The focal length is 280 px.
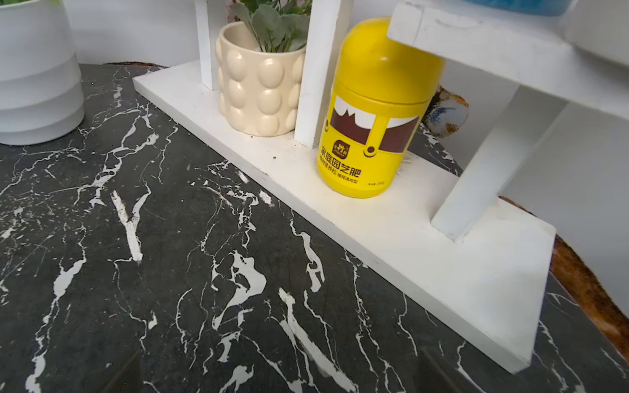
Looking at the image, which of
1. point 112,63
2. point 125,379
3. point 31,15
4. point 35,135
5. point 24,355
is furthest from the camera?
point 112,63

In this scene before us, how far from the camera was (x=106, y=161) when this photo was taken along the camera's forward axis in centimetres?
25.8

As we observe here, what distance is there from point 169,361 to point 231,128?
0.217 metres

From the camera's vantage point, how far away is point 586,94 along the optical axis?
0.381 ft

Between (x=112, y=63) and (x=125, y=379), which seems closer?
(x=125, y=379)

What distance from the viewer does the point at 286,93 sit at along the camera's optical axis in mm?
277

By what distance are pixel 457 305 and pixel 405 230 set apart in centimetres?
6.2

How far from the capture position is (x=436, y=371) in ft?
0.309

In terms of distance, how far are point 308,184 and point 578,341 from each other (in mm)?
225

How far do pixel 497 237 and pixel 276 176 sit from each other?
0.640 ft

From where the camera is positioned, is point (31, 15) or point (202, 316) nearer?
point (202, 316)

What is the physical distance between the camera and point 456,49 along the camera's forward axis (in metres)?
0.134

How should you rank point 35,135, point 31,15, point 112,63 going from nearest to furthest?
point 31,15 → point 35,135 → point 112,63

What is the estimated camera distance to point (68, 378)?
0.140 m

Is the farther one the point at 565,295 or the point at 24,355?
the point at 565,295

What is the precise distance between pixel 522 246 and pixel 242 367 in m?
0.241

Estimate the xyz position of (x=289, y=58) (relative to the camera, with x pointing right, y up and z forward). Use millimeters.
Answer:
(-25, 117, 258)

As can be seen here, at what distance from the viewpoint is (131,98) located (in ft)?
1.114

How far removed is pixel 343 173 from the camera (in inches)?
9.75

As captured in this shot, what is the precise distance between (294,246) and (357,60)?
13.6 centimetres

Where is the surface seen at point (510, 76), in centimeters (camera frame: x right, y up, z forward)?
(7.8, 4.6, 12.7)

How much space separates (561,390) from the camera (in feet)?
0.644

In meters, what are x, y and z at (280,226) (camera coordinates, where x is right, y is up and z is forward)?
(-0.032, -0.025, 0.241)
